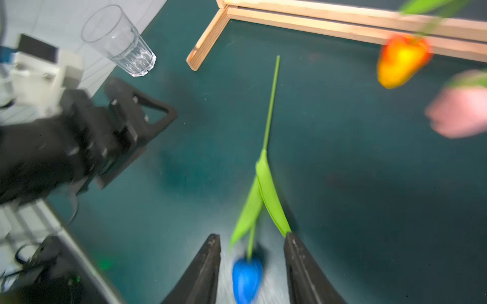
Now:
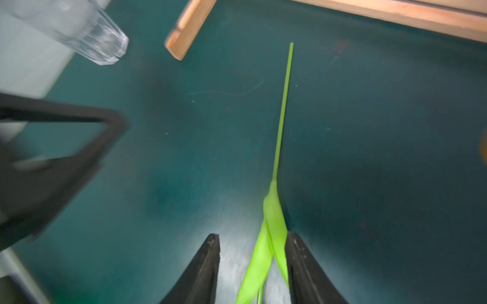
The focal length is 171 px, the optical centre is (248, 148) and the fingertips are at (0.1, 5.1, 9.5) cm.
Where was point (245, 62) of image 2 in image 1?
[244, 70]
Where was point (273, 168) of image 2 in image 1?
[263, 141]
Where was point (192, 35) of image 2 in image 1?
[205, 52]
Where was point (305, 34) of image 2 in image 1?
[288, 49]
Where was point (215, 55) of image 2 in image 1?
[222, 66]
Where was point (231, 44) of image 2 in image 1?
[234, 59]
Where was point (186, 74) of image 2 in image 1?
[199, 81]
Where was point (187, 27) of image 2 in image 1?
[202, 47]
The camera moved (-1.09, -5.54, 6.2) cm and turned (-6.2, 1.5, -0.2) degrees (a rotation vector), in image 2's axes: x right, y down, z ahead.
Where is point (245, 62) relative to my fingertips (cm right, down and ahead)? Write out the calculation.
Same point in image 1: (244, 70)
Lens distortion: small, but non-square pixels can throw off triangulation
Depth by eye ≈ 23.2 cm
Right of the camera ≈ -0.4 cm
Down from the camera ≈ -10.9 cm
From the fingertips = (right, down, depth) - fingertips = (-0.4, -10.9, 23.2) - (0.1, 5.1, 9.5) = (-0.5, -16.0, 13.7) cm
If I closed now, would that point be between the fingertips? no
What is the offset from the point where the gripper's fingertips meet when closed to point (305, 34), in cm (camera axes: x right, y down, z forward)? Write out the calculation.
Same point in image 1: (288, 49)
Lens distortion: small
Corrected for the turn = (288, 49) rotated by (6.2, -1.5, 0.2) degrees = (286, 23)
Parallax in x = 286 - 305 = -19 px
Pixels from centre = 286 - 248 = 38 px
Depth = (focal length × move right - pixels from centre × move ahead) / parallax = (171 × (-1.09) - 38 × 6.2) / (-19) = (-186.39 - 235.6) / (-19) = -421.99 / (-19) = 22.2 cm
Right of the camera ≈ 7.4 cm
Down from the camera ≈ -13.8 cm
From the fingertips = (right, down, depth) - fingertips = (7.4, -13.8, 22.2) - (0.1, 5.1, 9.5) = (7.3, -18.9, 12.7) cm
If I closed now, would that point be between the fingertips? no
